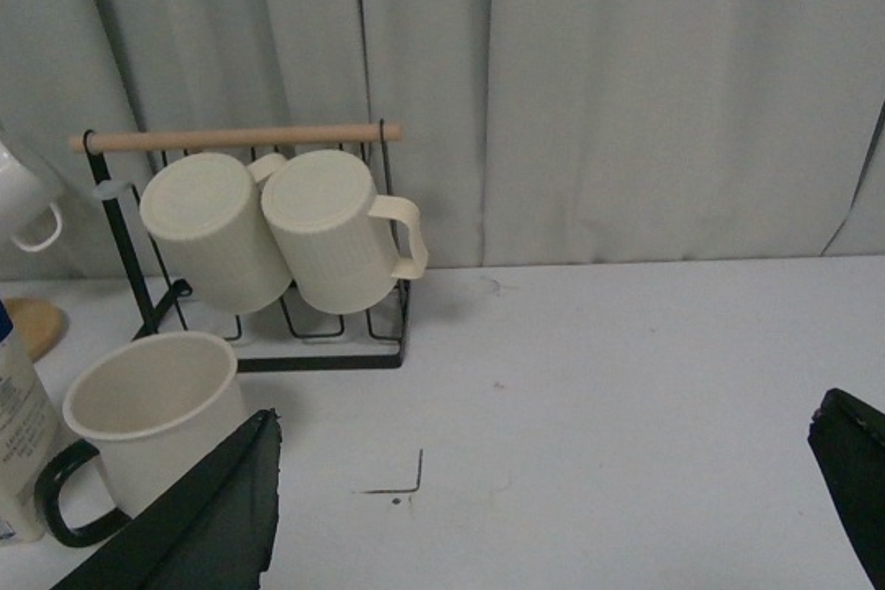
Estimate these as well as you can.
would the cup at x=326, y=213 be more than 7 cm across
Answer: Yes
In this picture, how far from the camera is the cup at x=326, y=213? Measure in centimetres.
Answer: The depth of the cup at x=326, y=213 is 42.2 cm.
